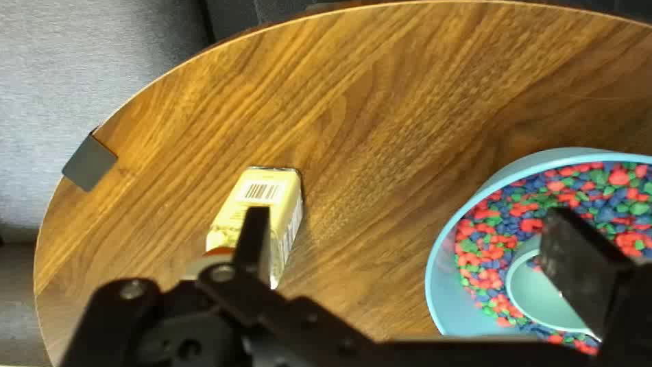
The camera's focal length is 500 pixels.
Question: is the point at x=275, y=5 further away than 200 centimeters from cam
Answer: No

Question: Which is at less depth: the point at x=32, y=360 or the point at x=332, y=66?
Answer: point at x=332, y=66

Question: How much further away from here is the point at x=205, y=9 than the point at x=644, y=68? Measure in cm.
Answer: 83.3

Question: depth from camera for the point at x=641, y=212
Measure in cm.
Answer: 27.9

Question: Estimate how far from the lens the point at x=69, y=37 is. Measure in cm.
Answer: 96.9

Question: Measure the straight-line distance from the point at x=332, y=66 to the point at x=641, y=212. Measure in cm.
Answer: 19.2

